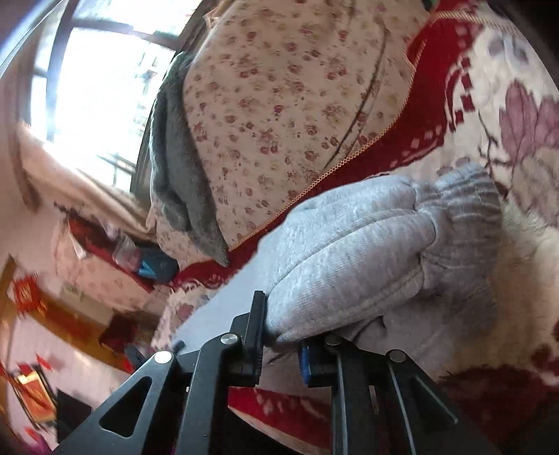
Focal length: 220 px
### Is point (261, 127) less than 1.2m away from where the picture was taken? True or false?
True.

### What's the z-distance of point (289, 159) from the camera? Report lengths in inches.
~19.8in.

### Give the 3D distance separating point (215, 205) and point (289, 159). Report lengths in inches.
~13.4in.

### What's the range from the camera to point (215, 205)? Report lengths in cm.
~72.3cm.

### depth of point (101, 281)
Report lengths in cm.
~128.5cm.

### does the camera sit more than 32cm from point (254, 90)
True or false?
True.

